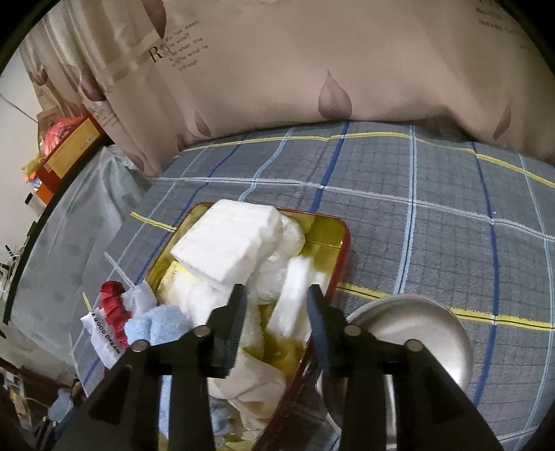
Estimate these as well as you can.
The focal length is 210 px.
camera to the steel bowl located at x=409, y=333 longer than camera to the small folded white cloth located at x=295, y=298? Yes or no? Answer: No.
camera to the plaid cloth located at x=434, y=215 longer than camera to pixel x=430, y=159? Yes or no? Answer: No.
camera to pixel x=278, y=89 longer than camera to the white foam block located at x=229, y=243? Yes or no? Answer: Yes.
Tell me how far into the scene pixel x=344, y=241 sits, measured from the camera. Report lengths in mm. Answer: 144 mm.
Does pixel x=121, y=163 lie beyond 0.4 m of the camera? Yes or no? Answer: Yes.
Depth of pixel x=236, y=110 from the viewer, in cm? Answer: 34.1 cm.
